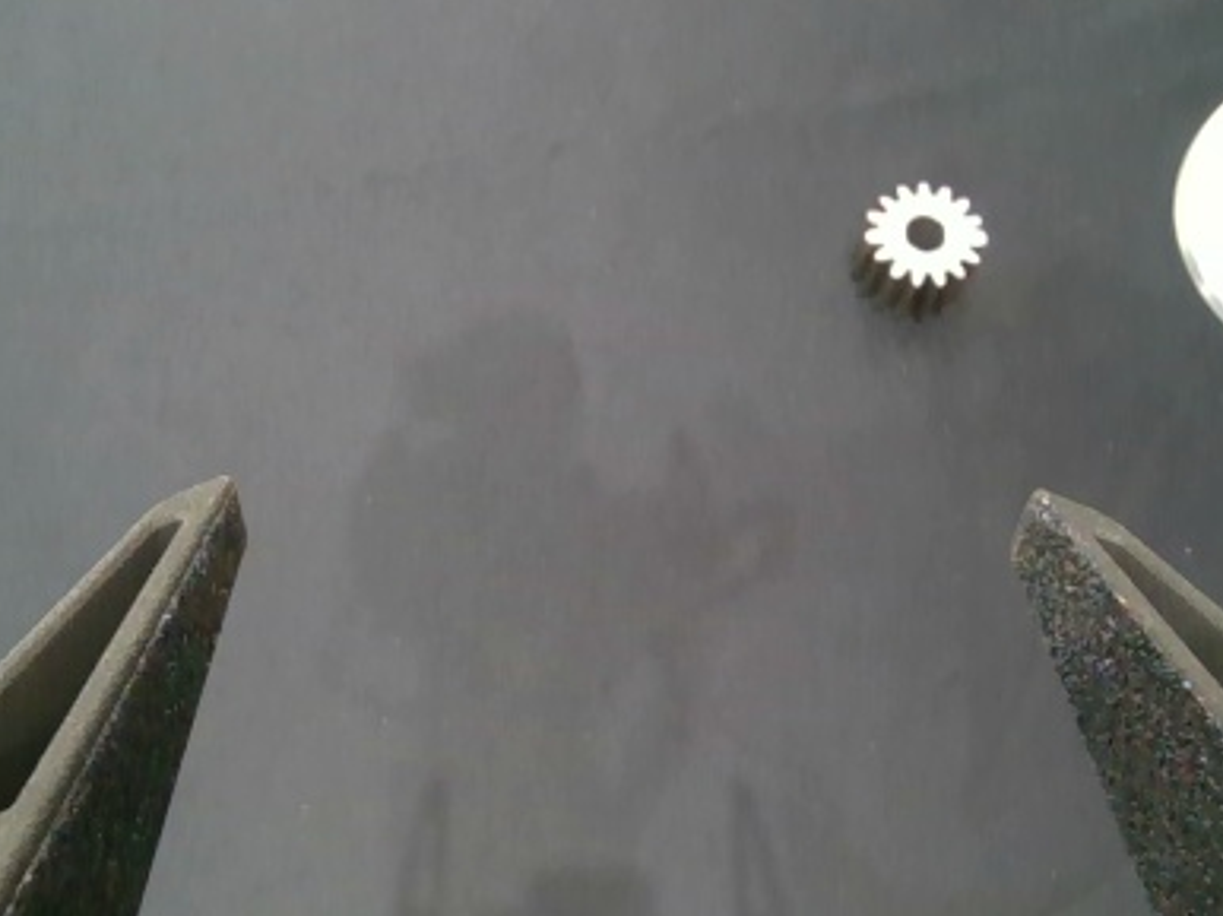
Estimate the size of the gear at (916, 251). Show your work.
Real size ≈ 4.4 cm
Opposite edges: (887, 301), (952, 193)
Apparent size = sqrt((952 - 887)^2 + (301 - 193)^2) = 126 px
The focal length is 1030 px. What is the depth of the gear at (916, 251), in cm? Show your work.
Distance = focal length * real size / apparent size = 1030 * 4.4 / 126 = 36.0 cm
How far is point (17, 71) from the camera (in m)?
0.427
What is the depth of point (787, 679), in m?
0.356
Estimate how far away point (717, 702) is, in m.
0.355
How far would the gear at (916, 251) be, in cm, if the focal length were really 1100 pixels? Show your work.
Distance = focal length * real size / apparent size = 1100 * 4.4 / 126 = 38.4 cm
